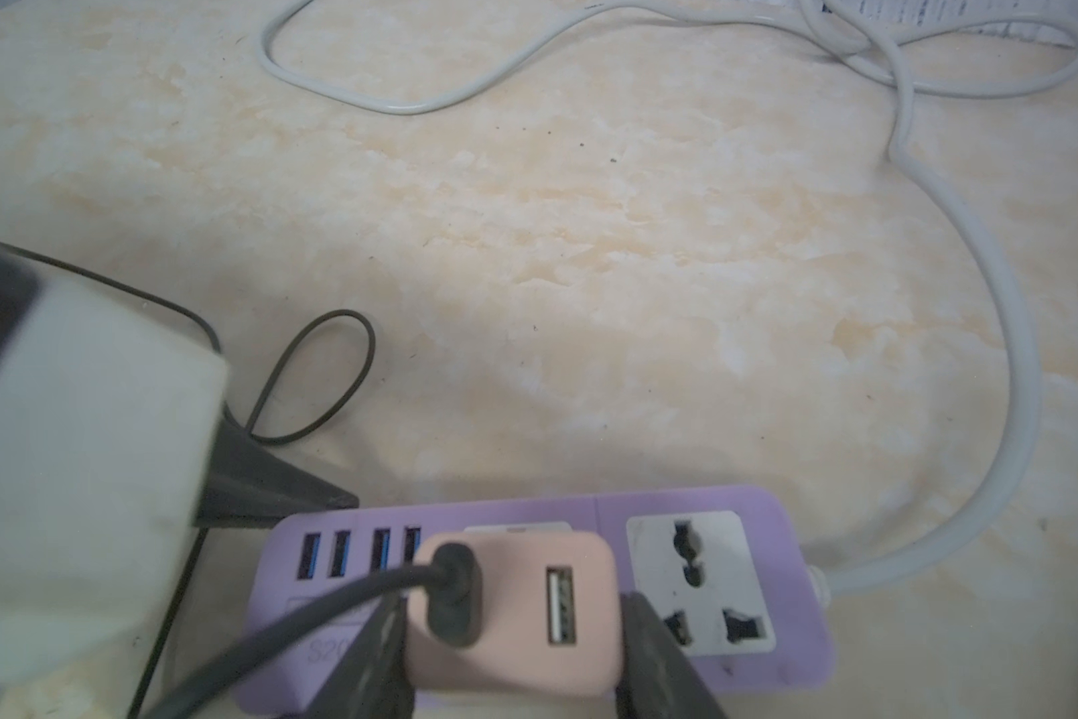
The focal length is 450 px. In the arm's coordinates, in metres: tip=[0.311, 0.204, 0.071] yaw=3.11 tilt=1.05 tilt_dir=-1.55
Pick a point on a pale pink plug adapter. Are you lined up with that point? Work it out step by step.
Pale pink plug adapter: pixel (548, 647)
Spot straight below the gripper: (515, 593)
Gap right in the picture ≈ 0.007 m
Gap up in the picture ≈ -0.009 m
Picture right, in the arm's axes = (cos(yaw), sin(yaw)) = (cos(3.11), sin(3.11)) = (-1.000, 0.032)
Picture up, in the arm's axes = (-sin(yaw), cos(yaw)) = (-0.032, -1.000)
Move = gap right × picture right + gap up × picture up = 0.007 × (-1.000, 0.032) + (-0.009) × (-0.032, -1.000) = (-0.007, 0.009) m
Goal = tip + move = (0.311, 0.204) + (-0.007, 0.009) = (0.304, 0.213) m
Distance to move = √((-0.007)² + 0.009²) = 0.011 m
Lined up (within 0.02 m)? 0.011 < 0.02, so yes
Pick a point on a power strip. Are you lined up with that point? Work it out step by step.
Power strip: pixel (704, 544)
Spot straight below the gripper: (515, 593)
Gap right in the picture ≈ 0.048 m
Gap up in the picture ≈ 0.013 m
Picture right, in the arm's axes = (cos(yaw), sin(yaw)) = (cos(3.11), sin(3.11)) = (-1.000, 0.032)
Picture up, in the arm's axes = (-sin(yaw), cos(yaw)) = (-0.032, -1.000)
Move = gap right × picture right + gap up × picture up = 0.048 × (-1.000, 0.032) + 0.013 × (-0.032, -1.000) = (-0.048, -0.011) m
Goal = tip + move = (0.311, 0.204) + (-0.048, -0.011) = (0.263, 0.193) m
Distance to move = √((-0.048)² + (-0.011)²) = 0.049 m
Lined up (within 0.02 m)? 0.049 ≥ 0.02, so no
